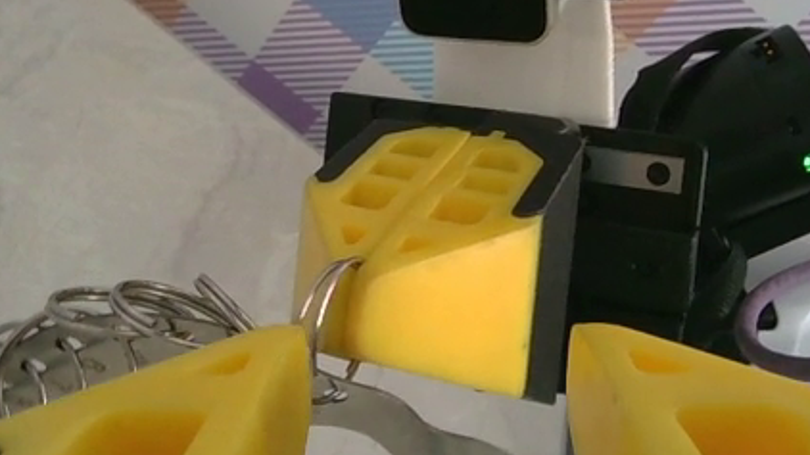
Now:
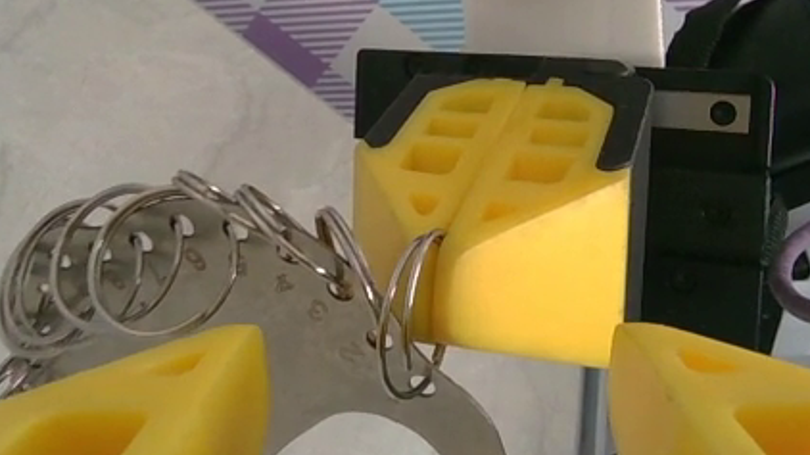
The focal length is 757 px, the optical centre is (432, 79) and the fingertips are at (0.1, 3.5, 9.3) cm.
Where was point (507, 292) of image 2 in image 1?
[413, 318]
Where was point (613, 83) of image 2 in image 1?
[548, 139]
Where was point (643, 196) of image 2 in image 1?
[566, 244]
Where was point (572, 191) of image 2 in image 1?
[484, 232]
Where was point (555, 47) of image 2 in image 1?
[511, 101]
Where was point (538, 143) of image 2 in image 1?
[467, 187]
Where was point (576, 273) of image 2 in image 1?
[485, 308]
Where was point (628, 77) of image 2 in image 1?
[565, 135]
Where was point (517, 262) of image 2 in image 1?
[424, 291]
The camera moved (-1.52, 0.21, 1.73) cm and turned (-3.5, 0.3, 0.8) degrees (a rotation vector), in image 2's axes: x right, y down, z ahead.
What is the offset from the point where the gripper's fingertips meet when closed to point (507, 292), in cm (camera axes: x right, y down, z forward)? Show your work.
In image 1: (413, 318)
Lens distortion: small
Without the rotation = (413, 318) rotated by (3.5, -0.3, -0.8) degrees = (412, 268)
Shift in x = 412 − 507 = -95 px
Pixels from centre = 412 − 432 = -20 px
Depth = (focal length × move right − pixels from centre × move ahead) / shift = (757 × (-1.52) − (-20) × 1.73) / (-95) = (-1150.64 − (-34.6)) / (-95) = -1116.04 / (-95) = 11.7 cm
Right of the camera = (x − centre x) × depth / focal length = (507 − 432) × 11.7 / 757 = 1.2 cm
Down from the camera = (y − centre y) × depth / focal length = (292 − 79) × 11.7 / 757 = 3.3 cm
From the fingertips = (right, down, depth) − fingertips = (1.2, 3.3, 11.7) − (0.1, 3.5, 9.3) = (1.1, -0.2, 2.4) cm
Would closing now pinch that exact spot? no
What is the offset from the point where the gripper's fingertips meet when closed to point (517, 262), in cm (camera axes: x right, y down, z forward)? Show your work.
In image 1: (424, 291)
Lens distortion: small
Without the rotation = (424, 291) rotated by (3.5, -0.3, -0.8) degrees = (423, 242)
Shift in x = 423 − 517 = -94 px
Pixels from centre = 423 − 432 = -9 px
Depth = (focal length × move right − pixels from centre × move ahead) / shift = (757 × (-1.52) − (-9) × 1.73) / (-94) = (-1150.64 − (-15.57)) / (-94) = -1135.07 / (-94) = 12.1 cm
Right of the camera = (x − centre x) × depth / focal length = (517 − 432) × 12.1 / 757 = 1.4 cm
Down from the camera = (y − centre y) × depth / focal length = (262 − 79) × 12.1 / 757 = 2.9 cm
From the fingertips = (right, down, depth) − fingertips = (1.4, 2.9, 12.1) − (0.1, 3.5, 9.3) = (1.3, -0.6, 2.8) cm
Would closing now pinch that exact spot? no
